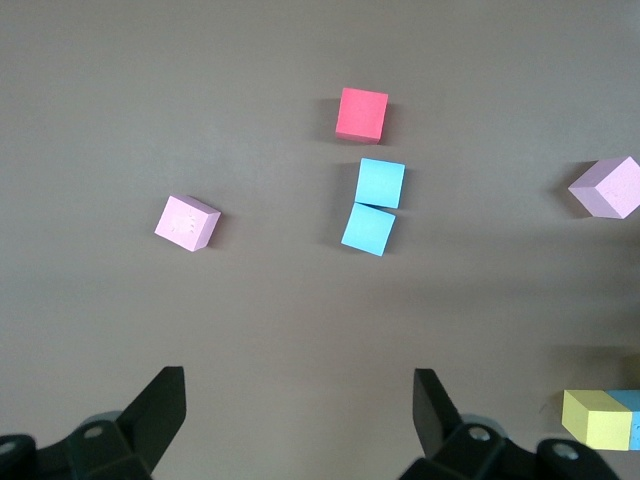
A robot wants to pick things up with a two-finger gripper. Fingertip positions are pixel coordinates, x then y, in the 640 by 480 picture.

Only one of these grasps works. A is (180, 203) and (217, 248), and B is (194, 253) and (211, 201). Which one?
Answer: B

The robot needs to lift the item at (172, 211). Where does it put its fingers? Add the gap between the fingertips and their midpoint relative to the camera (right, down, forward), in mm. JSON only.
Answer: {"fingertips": [[191, 253], [206, 198]], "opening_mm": 87, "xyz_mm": [-187, -27, 583]}

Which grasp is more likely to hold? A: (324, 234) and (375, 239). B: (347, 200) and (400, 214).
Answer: B

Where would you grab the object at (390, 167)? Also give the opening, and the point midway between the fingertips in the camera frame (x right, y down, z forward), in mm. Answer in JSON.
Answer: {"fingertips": [[346, 199], [400, 212]], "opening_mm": 80, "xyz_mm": [73, -55, 565]}

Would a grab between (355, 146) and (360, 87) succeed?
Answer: Yes

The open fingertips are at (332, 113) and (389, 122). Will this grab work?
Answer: Yes

